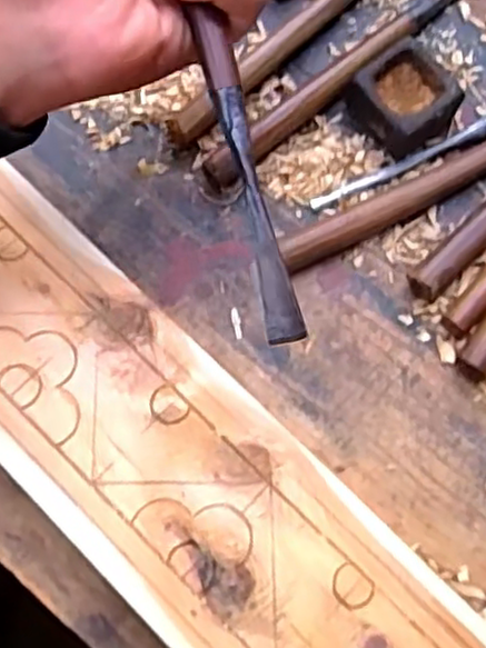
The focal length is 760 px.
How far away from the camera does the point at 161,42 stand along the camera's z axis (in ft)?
0.908

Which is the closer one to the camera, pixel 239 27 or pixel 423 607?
pixel 239 27

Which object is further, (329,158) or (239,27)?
(329,158)

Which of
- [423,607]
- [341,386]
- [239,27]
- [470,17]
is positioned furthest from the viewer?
[470,17]

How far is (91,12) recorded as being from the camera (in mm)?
261

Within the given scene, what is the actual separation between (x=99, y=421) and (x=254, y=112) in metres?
0.188

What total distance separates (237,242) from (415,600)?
192mm

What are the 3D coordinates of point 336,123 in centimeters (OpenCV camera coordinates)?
(5.2, -11.2, 41.9)

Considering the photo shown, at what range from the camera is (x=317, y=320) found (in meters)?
0.391

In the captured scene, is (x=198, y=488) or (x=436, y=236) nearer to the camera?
(x=198, y=488)

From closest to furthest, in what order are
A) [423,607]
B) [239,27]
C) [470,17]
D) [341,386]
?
[239,27], [423,607], [341,386], [470,17]

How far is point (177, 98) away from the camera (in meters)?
0.422

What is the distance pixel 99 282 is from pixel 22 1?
143 mm

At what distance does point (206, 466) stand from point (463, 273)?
166 millimetres

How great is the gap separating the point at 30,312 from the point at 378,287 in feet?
0.569

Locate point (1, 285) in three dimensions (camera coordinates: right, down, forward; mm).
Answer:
(-114, -19, 366)

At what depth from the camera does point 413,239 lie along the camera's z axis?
400mm

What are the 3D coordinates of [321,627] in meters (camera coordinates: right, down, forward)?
(0.033, 0.126, 0.328)

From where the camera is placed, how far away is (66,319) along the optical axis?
36.2 cm

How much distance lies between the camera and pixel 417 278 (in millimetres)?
378

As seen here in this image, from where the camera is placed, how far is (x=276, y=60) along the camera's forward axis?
0.419 metres

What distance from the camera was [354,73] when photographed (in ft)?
1.306

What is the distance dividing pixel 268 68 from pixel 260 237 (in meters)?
0.167
